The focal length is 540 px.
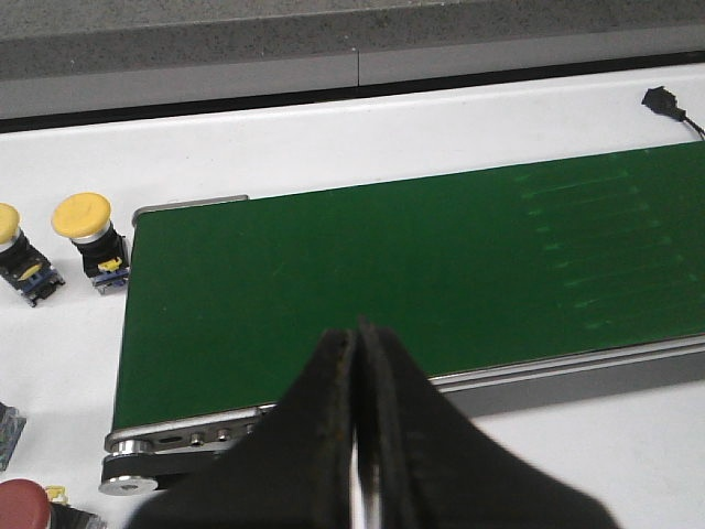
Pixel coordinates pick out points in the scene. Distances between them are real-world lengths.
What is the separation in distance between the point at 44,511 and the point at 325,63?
1.376ft

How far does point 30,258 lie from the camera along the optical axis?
0.383 m

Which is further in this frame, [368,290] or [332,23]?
[332,23]

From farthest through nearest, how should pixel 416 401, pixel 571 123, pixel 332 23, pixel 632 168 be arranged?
pixel 571 123 > pixel 332 23 > pixel 632 168 > pixel 416 401

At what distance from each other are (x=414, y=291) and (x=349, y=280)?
0.041 metres

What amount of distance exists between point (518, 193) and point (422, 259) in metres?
0.090

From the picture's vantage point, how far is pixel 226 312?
0.323 m

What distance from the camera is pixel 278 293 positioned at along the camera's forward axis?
0.331 meters

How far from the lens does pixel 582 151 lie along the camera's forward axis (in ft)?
1.646

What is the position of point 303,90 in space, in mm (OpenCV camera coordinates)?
(-51, -152, 551)

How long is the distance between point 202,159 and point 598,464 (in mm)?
397

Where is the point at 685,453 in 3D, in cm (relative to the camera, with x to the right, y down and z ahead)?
(20.5, 13.2, 33.6)

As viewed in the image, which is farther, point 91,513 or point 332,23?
point 332,23

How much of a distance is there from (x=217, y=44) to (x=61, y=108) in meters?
0.172

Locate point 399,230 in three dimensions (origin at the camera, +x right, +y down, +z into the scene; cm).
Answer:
(3.0, -0.6, 35.9)

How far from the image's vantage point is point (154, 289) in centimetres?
33.4

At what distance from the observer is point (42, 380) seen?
1.216 ft

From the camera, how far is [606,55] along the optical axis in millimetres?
564

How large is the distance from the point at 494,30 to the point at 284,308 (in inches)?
13.76

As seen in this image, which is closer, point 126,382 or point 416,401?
point 416,401

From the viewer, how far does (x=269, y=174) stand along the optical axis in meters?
0.490

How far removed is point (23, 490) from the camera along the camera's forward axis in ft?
0.850

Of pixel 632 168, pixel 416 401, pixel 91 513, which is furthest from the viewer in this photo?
pixel 632 168
